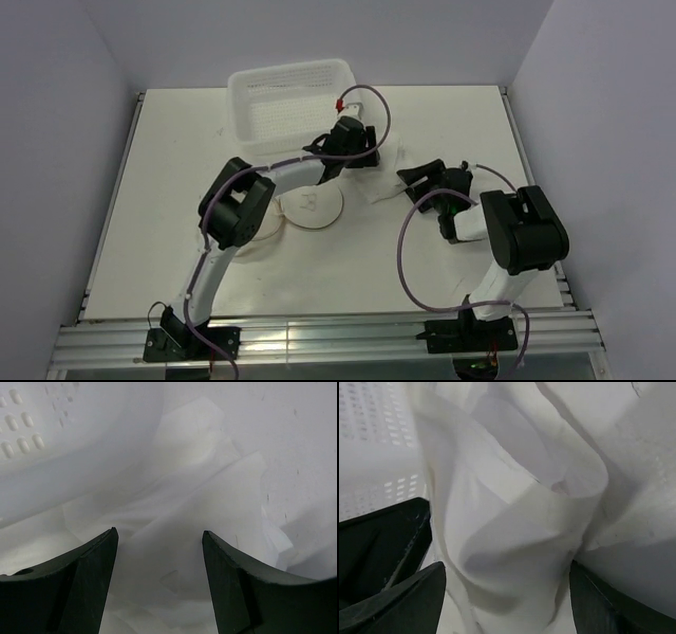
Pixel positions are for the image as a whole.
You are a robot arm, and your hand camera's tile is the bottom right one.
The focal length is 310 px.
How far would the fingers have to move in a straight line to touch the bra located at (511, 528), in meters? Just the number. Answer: 0.030
